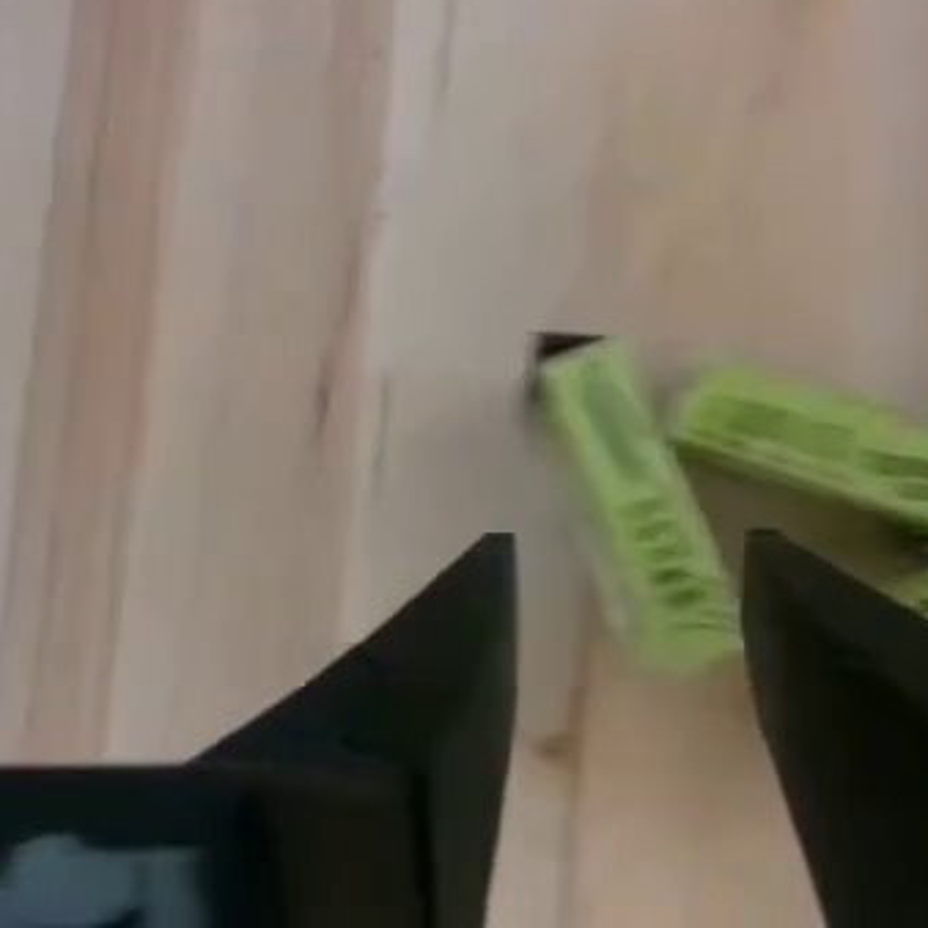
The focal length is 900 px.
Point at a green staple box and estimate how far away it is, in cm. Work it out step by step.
Pixel: (668, 597)
Edge pixels: (568, 353), (698, 671)
Apparent span = √((698 - 568)² + (671 - 353)²) = 344 px
Actual span ≈ 5.1 cm
Depth = focal length · actual span / apparent span = 900 · 5.1 / 344 = 13.3 cm
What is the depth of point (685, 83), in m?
0.172
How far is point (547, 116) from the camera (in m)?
0.175
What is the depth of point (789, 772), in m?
0.092
